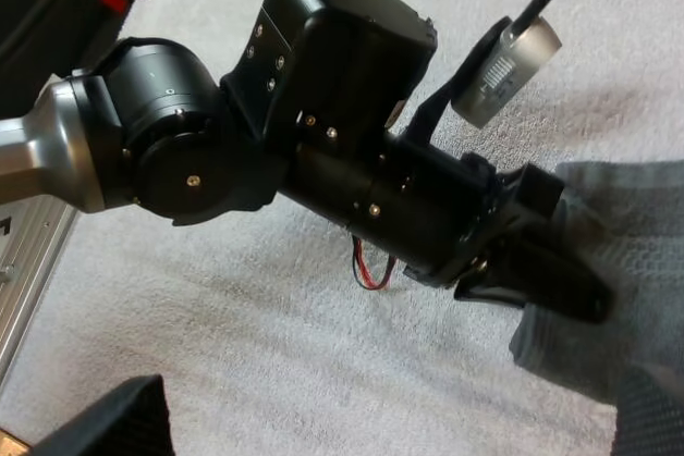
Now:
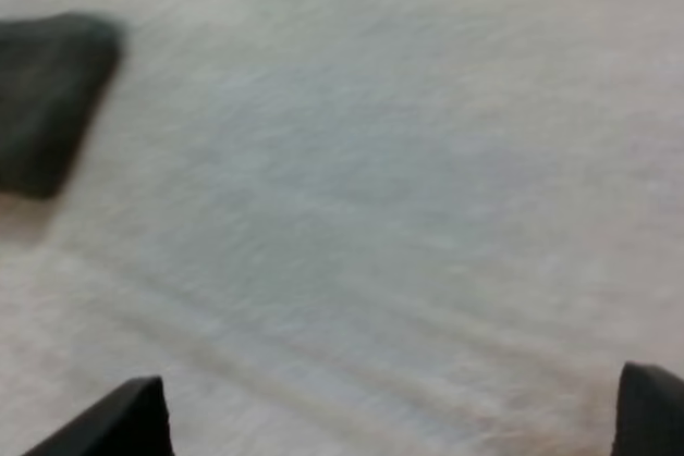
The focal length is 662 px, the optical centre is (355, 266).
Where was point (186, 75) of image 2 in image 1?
hidden
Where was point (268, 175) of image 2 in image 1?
hidden
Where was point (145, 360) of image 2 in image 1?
[302, 366]
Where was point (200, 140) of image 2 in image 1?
hidden
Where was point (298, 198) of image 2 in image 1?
hidden
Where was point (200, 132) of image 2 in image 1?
hidden
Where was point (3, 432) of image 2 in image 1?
[182, 435]
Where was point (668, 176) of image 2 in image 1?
out of view
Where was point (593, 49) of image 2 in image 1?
out of view
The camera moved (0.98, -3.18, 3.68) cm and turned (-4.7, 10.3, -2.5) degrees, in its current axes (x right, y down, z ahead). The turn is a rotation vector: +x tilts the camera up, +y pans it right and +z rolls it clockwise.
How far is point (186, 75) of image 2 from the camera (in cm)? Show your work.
In image 1: hidden, so can't triangulate
Estimated depth ≈ 50.8 cm
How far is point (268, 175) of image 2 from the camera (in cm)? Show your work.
In image 1: hidden, so can't triangulate
Estimated depth ≈ 45.5 cm
